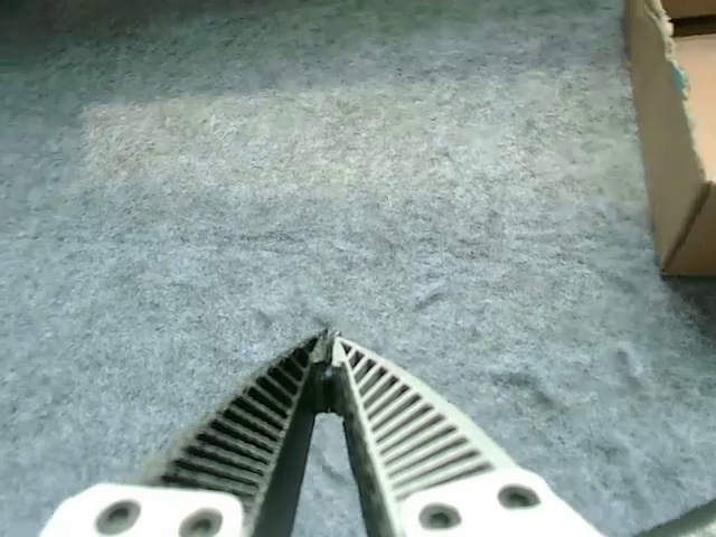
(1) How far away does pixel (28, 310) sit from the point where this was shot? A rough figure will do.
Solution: 25 centimeters
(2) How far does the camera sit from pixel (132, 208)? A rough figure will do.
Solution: 27 centimeters
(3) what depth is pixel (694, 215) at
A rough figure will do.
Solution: 15 centimeters
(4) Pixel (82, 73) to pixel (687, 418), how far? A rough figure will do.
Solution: 39 centimeters
